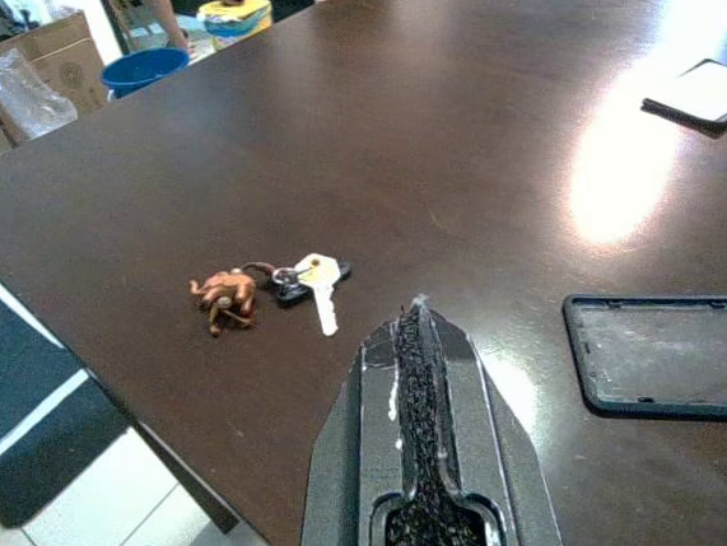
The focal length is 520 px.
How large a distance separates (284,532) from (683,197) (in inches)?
11.47

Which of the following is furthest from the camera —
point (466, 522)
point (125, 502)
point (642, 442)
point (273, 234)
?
point (125, 502)

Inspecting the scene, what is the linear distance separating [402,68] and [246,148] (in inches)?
7.57

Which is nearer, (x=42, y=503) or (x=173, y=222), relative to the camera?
(x=173, y=222)

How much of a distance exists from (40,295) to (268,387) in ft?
0.542

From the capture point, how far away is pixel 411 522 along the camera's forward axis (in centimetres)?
6.5

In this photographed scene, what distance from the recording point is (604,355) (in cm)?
23.6

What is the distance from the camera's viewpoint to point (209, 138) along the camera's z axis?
17.03 inches

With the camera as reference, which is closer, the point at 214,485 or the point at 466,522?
the point at 466,522

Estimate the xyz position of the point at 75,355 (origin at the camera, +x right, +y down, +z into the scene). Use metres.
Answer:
(-0.149, 0.043, 0.263)

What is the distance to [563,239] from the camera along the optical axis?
11.68 inches

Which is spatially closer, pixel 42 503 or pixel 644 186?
pixel 644 186

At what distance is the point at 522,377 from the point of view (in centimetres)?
23.1

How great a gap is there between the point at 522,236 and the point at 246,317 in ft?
0.535

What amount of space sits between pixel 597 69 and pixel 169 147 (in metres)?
0.376

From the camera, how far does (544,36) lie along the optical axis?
53.3 cm

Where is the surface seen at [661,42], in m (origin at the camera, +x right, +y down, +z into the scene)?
(0.274, -0.213, 0.480)

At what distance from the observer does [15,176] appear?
0.411 meters

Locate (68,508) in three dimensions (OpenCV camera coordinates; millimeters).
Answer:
(-511, 408, 882)

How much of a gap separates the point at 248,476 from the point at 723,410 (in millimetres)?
192

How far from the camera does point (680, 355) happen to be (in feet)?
0.763

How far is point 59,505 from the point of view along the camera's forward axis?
88.7cm

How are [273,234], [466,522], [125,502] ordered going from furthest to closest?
1. [125,502]
2. [273,234]
3. [466,522]
